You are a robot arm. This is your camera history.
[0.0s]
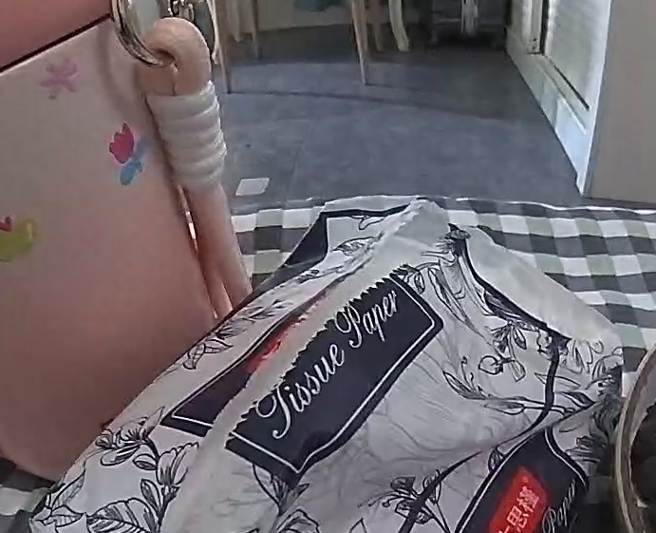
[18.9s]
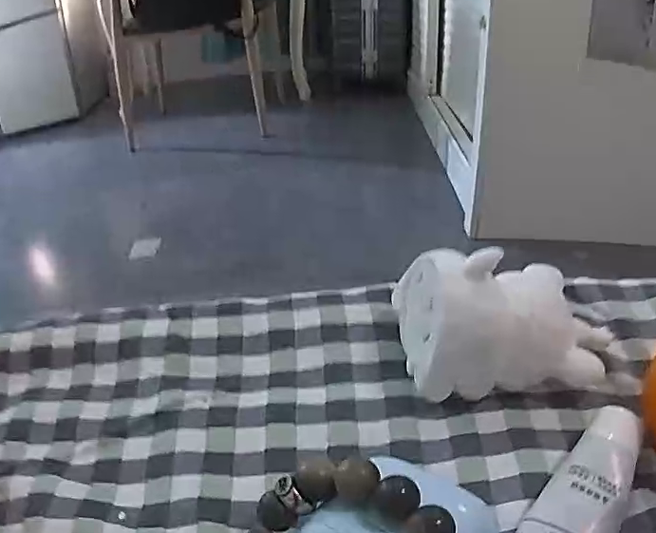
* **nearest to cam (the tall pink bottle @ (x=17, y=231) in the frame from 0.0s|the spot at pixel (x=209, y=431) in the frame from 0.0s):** the spot at pixel (x=209, y=431) in the frame from 0.0s
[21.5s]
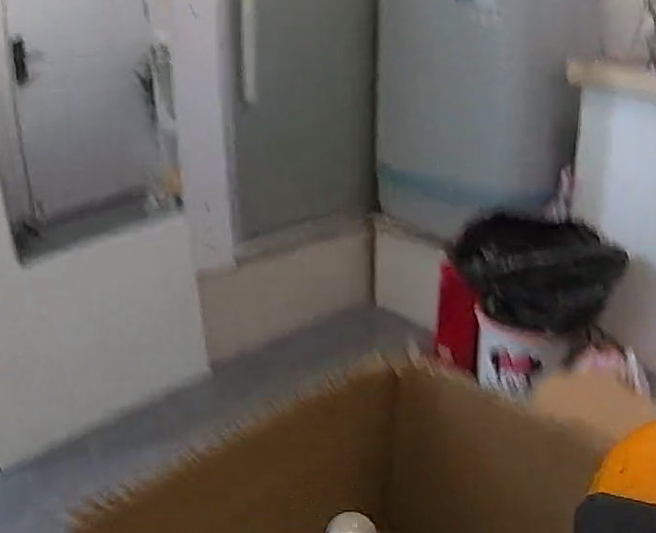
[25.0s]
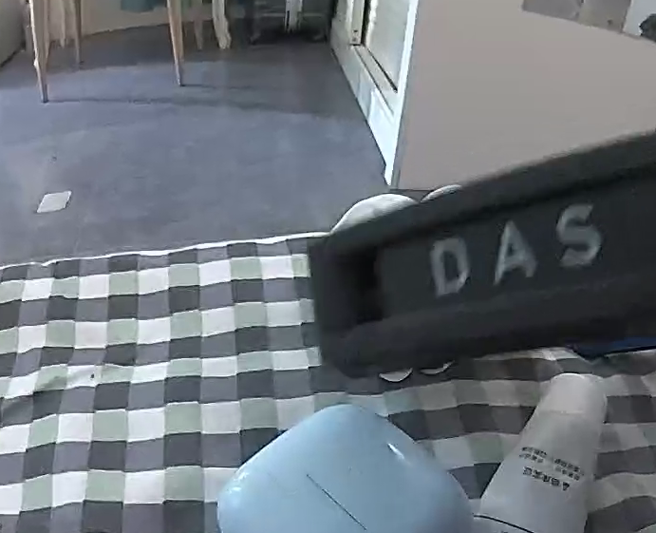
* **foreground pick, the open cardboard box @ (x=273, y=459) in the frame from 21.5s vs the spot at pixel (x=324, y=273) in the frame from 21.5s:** the open cardboard box @ (x=273, y=459) in the frame from 21.5s
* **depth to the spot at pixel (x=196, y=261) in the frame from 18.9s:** 128 cm
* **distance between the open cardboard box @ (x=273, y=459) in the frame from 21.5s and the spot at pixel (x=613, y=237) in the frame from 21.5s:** 121 cm
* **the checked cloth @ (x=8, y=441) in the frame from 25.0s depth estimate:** 14 cm
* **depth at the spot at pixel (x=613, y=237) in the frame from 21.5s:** 126 cm
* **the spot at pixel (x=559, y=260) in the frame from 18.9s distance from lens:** 122 cm
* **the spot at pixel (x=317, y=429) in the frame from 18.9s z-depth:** 19 cm
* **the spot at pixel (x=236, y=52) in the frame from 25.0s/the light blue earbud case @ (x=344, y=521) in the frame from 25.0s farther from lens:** the spot at pixel (x=236, y=52) in the frame from 25.0s
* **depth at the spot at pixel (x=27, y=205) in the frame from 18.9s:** 167 cm
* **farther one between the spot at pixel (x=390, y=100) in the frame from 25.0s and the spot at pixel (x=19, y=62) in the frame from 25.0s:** the spot at pixel (x=19, y=62) in the frame from 25.0s
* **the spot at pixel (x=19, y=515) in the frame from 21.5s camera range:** 102 cm
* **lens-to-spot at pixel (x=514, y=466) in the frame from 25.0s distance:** 13 cm
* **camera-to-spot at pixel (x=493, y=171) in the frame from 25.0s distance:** 126 cm
